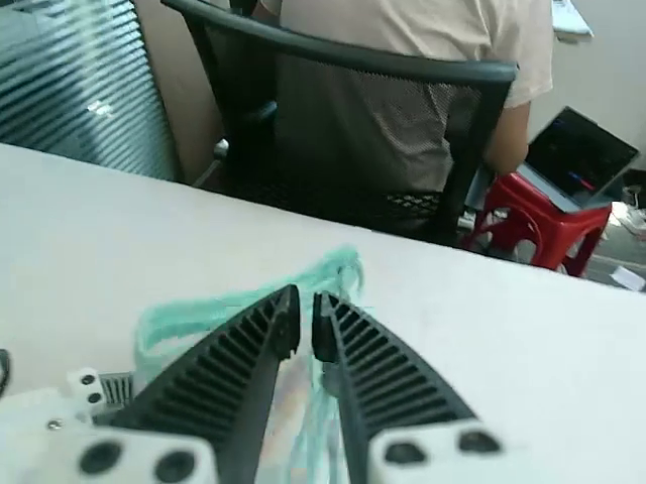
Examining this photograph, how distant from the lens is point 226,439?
84 millimetres

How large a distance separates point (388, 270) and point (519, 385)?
17.7 centimetres

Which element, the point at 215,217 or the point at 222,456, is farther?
the point at 215,217

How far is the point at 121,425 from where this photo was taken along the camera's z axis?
3.24 inches

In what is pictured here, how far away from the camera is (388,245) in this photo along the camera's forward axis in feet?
1.814

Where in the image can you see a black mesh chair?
(353, 112)

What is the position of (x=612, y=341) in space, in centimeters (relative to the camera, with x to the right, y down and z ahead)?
(29.4, 10.4, 47.8)

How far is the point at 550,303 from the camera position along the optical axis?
0.509 m

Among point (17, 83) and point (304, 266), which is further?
point (17, 83)

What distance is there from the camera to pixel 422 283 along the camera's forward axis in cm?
51.0

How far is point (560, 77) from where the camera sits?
183.6cm

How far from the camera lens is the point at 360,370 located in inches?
3.96

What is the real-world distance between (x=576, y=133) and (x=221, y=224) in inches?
44.93

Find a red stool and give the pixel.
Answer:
(535, 216)

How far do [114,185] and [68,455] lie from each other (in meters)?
0.579

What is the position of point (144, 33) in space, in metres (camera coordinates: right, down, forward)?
(-0.476, -0.532, 1.165)

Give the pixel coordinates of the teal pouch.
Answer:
(203, 314)

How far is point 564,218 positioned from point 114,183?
3.690 ft

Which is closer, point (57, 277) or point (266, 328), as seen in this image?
point (266, 328)

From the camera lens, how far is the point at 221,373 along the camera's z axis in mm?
98
